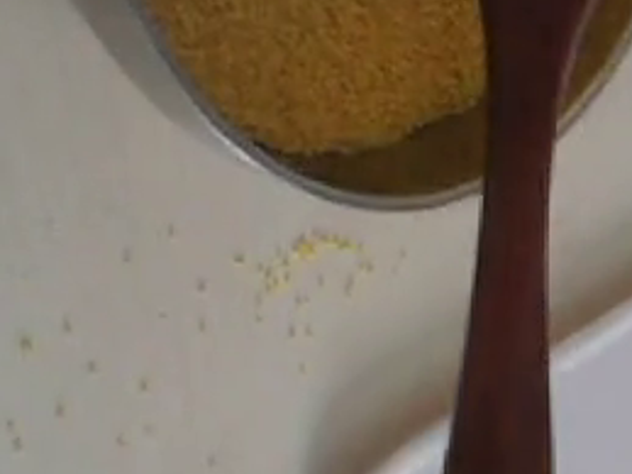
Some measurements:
camera proximity point 120,174 vs point 362,306 ... Point 120,174.
point 198,338 depth estimate ... 11.0 in.
measured depth of point 496,465 ... 4.0 in.
point 284,252 distance to camera ... 11.3 in.
dist point 198,338 to point 120,174 ... 1.8 in.
depth at point 628,167 ... 14.7 in.
point 425,8 depth ... 9.3 in.
range point 496,465 to point 362,306 ... 8.2 in.
